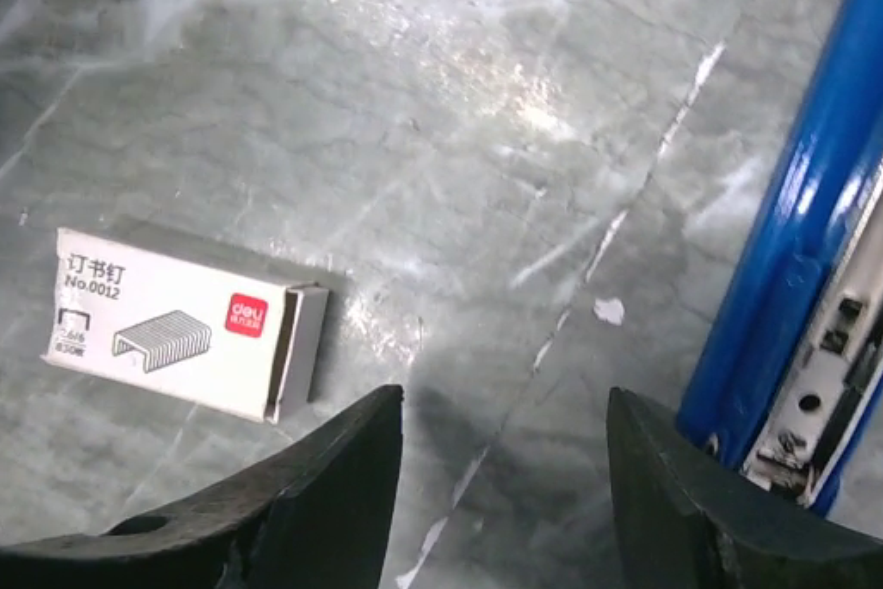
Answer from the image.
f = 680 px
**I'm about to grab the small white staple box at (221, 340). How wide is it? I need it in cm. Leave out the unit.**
3.0

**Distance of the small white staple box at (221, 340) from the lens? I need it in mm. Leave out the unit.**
146

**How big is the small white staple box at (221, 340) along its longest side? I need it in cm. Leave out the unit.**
5.7

